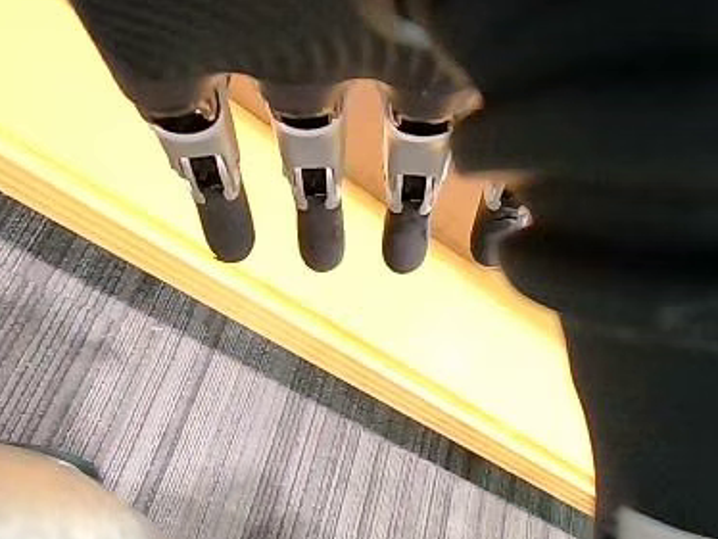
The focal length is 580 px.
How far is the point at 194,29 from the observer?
7.6cm

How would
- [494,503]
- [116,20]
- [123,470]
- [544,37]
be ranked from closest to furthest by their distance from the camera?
[544,37]
[116,20]
[123,470]
[494,503]

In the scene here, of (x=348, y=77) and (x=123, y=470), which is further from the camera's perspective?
(x=123, y=470)

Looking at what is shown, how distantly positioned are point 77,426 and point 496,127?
0.50 metres

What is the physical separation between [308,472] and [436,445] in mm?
173

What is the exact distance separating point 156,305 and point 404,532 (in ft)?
1.14

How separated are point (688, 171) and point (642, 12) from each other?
13mm

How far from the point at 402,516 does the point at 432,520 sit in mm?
44

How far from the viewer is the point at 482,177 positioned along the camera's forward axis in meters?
0.07

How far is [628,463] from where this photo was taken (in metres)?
0.06

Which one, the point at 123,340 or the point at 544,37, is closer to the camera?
the point at 544,37

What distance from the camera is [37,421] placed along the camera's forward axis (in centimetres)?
46.3

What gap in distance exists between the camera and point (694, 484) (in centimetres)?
5.3

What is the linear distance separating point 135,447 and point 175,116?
44.5 centimetres

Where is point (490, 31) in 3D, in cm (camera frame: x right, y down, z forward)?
(1.3, -2.2, 5.9)

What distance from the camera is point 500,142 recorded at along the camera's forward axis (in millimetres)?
62

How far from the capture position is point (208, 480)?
0.51 m

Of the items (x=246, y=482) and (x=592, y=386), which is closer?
(x=592, y=386)

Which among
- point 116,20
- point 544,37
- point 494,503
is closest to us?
point 544,37

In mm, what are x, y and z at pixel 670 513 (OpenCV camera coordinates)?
(32, 25, 56)

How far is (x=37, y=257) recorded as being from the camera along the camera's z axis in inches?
20.11

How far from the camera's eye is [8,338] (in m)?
0.48

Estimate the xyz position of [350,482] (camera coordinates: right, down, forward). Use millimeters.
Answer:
(-9, 223, 583)
